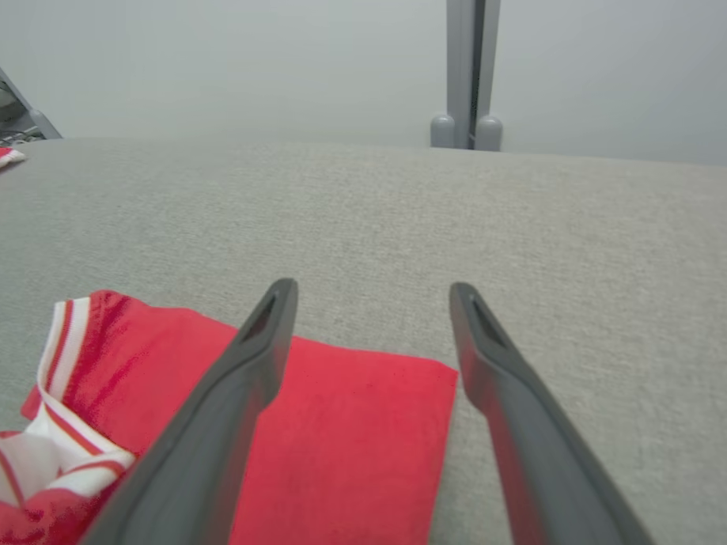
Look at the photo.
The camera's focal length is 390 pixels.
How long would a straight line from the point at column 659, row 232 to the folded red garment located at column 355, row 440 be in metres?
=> 0.221 m.
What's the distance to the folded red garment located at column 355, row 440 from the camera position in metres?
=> 0.170 m.
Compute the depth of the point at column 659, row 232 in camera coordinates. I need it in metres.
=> 0.231 m.
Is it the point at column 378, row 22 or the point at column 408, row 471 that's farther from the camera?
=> The point at column 378, row 22.
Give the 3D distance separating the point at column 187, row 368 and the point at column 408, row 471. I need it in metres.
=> 0.110 m.
